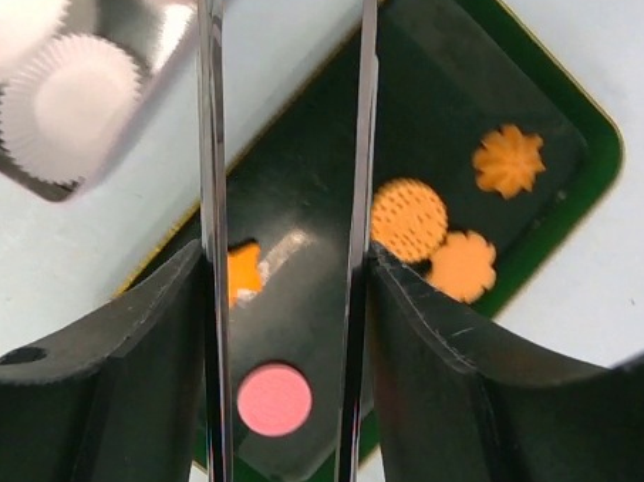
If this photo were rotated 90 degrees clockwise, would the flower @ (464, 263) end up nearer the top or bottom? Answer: bottom
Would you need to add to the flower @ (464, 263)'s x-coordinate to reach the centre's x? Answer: no
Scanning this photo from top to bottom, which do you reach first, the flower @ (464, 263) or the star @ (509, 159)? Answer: the star
